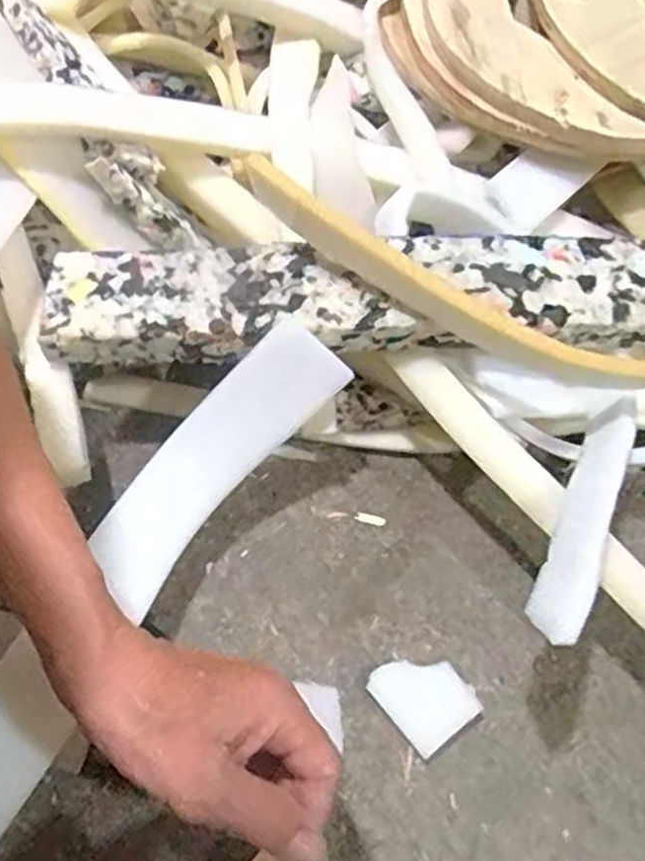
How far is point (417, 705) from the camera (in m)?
0.457
